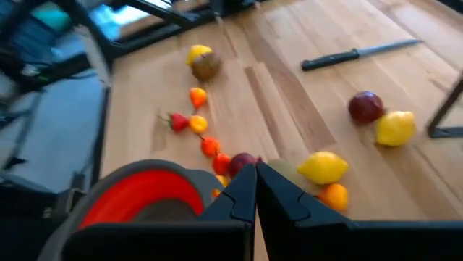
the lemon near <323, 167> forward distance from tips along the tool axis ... 17.2 cm.
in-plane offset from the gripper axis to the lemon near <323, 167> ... 10.1 cm right, then 9.4 cm down.
